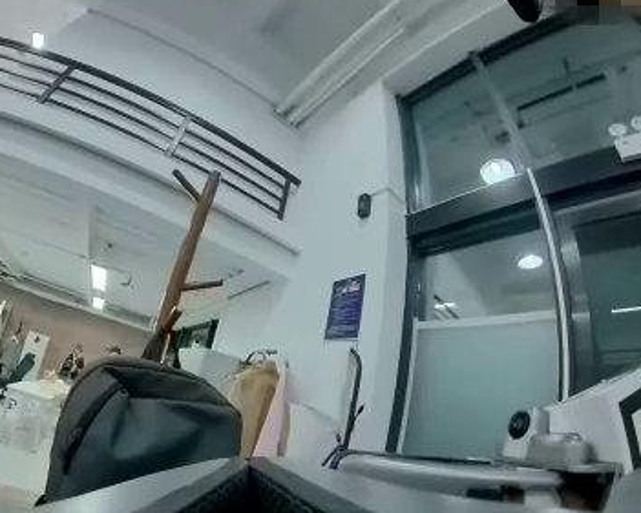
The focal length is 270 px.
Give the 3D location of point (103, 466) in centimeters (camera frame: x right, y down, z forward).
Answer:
(-24.8, 24.2, 19.3)

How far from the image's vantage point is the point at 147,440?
10.27 inches

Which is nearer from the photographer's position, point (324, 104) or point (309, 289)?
point (309, 289)

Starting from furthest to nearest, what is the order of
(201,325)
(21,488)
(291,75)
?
(201,325) > (291,75) > (21,488)

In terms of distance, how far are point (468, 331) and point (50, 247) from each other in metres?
5.07

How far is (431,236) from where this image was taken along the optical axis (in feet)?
7.16

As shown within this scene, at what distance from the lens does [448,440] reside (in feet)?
4.58

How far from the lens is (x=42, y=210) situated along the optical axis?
7.393ft

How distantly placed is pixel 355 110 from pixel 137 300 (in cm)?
467.7

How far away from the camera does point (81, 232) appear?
2520mm

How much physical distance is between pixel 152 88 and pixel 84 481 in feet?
11.60

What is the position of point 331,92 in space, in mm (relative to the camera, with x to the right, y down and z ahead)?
(210, -2069, 3457)

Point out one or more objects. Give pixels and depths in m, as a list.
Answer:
- rack [189,261]: 0.552 m
- backpack [141,426]: 0.271 m

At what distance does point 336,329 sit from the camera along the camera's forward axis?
195.8 cm

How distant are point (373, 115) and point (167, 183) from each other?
7.051 ft

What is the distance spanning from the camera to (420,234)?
7.227 ft

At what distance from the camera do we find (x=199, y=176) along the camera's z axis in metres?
2.36

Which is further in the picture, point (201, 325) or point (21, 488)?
point (201, 325)
